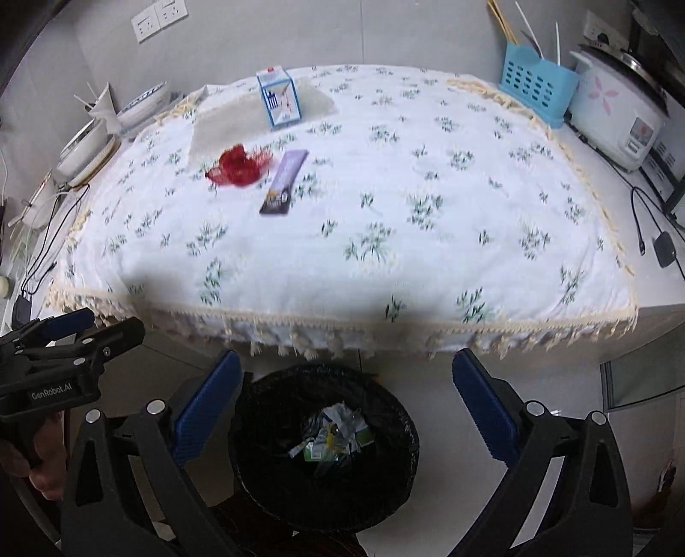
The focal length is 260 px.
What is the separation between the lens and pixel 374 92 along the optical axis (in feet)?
1.18

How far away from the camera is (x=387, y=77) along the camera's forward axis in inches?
15.77

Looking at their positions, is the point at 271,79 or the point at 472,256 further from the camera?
the point at 271,79

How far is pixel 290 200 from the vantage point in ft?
0.79

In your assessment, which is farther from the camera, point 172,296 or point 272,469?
point 272,469

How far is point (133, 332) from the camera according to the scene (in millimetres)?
124

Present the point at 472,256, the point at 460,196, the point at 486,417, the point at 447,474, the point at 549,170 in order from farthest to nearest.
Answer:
the point at 447,474, the point at 549,170, the point at 460,196, the point at 472,256, the point at 486,417

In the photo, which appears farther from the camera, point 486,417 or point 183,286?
point 183,286

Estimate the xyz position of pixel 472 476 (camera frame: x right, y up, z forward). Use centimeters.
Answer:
(48.6, -77.3, 73.8)

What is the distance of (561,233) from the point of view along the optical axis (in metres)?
0.21

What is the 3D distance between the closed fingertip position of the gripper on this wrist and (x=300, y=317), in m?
0.07

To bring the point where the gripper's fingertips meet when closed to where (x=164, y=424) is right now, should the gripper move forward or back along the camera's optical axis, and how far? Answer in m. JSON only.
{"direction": "back", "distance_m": 0.074}

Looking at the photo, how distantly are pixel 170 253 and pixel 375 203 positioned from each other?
0.21m

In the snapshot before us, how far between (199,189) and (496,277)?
32.3 cm

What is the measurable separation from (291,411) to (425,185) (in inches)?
16.93

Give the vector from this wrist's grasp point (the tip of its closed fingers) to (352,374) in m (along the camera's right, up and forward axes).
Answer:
(0.004, -0.102, 0.238)

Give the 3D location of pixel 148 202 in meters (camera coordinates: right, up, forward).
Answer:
(-0.271, 0.105, 0.270)

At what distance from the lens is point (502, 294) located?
18.0 centimetres

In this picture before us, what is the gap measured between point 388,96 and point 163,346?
66.6 centimetres

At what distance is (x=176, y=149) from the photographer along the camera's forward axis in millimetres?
329

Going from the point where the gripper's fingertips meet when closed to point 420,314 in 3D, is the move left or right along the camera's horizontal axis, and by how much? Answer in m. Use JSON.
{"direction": "right", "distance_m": 0.050}

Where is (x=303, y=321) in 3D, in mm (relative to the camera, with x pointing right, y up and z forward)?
(-34, -31, 194)

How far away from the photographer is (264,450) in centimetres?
37.8

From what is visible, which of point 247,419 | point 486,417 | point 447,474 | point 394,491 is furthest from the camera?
point 447,474

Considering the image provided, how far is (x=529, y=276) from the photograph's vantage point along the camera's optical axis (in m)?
0.19

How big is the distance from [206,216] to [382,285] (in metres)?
0.19

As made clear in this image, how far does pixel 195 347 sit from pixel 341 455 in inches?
16.66
